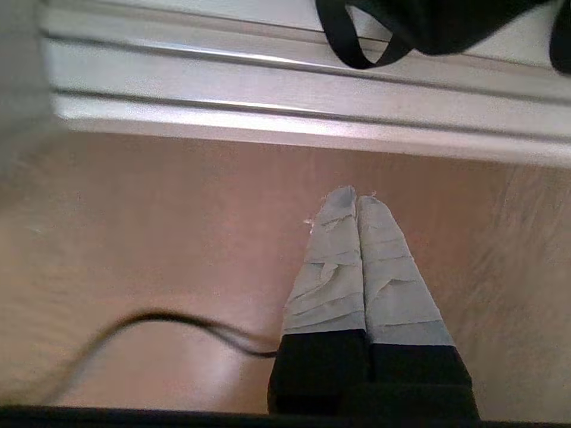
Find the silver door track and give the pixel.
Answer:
(315, 95)

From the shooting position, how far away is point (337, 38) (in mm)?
330

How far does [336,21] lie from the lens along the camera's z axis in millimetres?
325

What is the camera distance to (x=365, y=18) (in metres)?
0.333

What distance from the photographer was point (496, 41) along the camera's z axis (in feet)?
1.201

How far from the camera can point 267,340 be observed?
1.765 ft

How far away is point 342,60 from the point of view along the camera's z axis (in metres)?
0.341

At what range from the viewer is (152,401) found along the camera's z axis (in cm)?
53.1

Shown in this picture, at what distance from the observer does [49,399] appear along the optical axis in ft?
1.614
